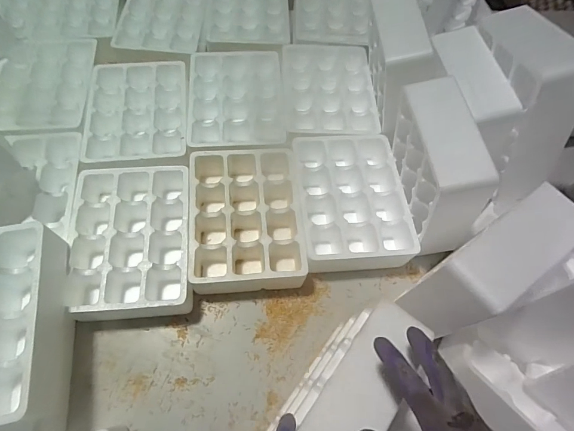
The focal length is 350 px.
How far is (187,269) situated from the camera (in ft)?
1.726

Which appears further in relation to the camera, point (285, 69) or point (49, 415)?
point (285, 69)

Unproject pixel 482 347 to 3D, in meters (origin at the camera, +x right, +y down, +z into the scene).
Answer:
(0.253, 0.172, 0.472)

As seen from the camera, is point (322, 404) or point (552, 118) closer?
point (322, 404)

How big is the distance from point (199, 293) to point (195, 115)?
333mm

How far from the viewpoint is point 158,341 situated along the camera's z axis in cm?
54.2

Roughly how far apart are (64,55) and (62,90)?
0.293 ft

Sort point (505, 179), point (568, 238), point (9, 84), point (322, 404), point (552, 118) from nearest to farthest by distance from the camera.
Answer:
1. point (322, 404)
2. point (568, 238)
3. point (552, 118)
4. point (505, 179)
5. point (9, 84)

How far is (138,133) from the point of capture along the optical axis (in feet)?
2.211

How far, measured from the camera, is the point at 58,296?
478mm

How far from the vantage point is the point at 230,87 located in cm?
70.2

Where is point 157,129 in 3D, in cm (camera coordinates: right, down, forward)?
(-24.2, -16.1, 64.9)

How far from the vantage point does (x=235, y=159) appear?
643 millimetres

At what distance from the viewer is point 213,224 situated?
0.612m

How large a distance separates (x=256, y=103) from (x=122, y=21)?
370 millimetres

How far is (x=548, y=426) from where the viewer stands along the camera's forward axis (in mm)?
449

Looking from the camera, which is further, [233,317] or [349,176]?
[349,176]

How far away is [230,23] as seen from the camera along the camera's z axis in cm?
79.6

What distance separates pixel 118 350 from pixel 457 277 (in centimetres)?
48.8

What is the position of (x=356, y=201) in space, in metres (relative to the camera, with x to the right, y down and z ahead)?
(0.121, -0.024, 0.627)

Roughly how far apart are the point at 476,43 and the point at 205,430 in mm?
694

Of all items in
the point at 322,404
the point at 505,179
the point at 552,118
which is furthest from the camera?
the point at 505,179

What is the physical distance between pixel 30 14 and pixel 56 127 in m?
0.344
